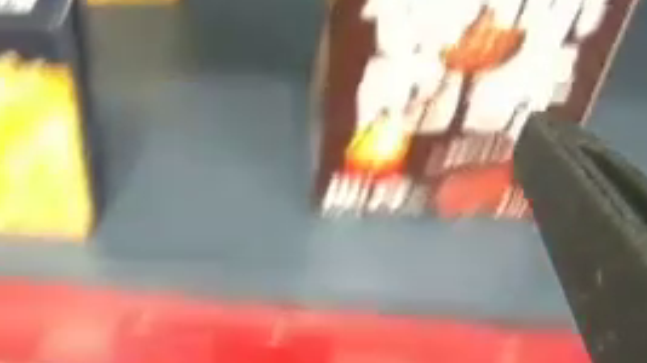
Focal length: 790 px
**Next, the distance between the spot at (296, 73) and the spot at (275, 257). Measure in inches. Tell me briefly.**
Roughly 4.5 in in a straight line.

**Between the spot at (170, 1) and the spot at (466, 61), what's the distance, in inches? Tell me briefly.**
Somewhere around 7.9 in.

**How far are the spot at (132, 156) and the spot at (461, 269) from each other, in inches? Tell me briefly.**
Approximately 5.5 in.

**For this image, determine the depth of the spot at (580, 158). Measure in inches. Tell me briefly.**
It's 4.7 in away.

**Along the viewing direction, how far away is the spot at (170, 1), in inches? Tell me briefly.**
It's about 16.7 in away.

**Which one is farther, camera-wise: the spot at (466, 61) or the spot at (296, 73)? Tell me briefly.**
My answer is the spot at (296, 73).

